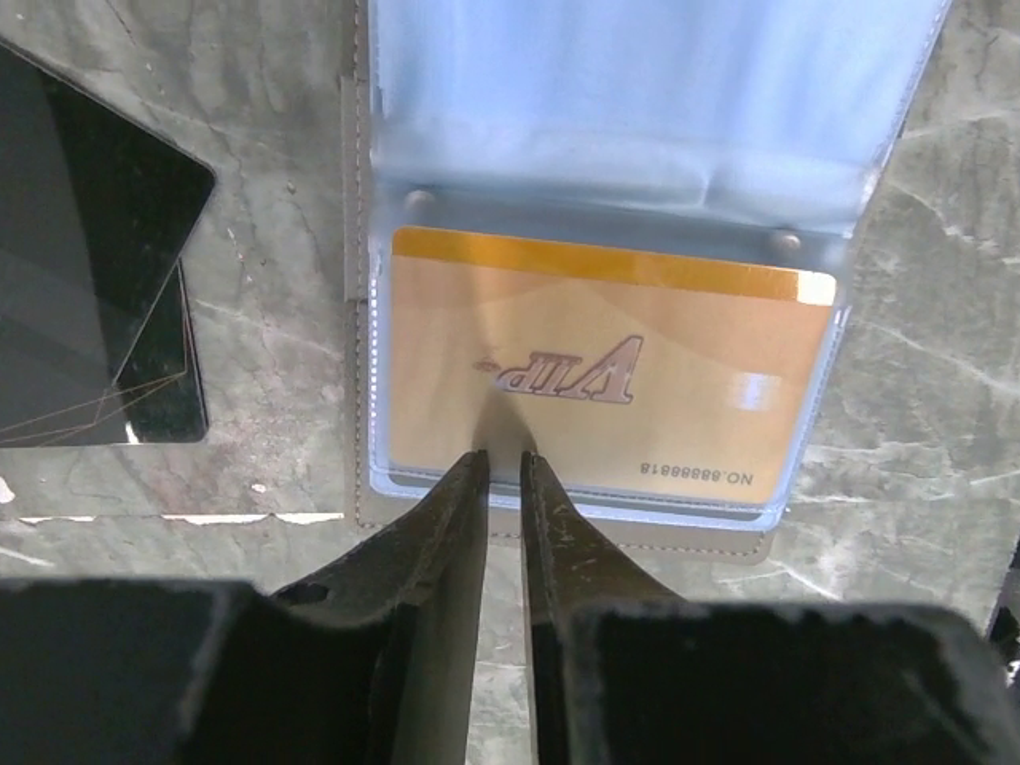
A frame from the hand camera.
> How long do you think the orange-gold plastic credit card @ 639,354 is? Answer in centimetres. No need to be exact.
8 cm
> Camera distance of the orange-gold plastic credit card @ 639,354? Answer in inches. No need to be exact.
5 in
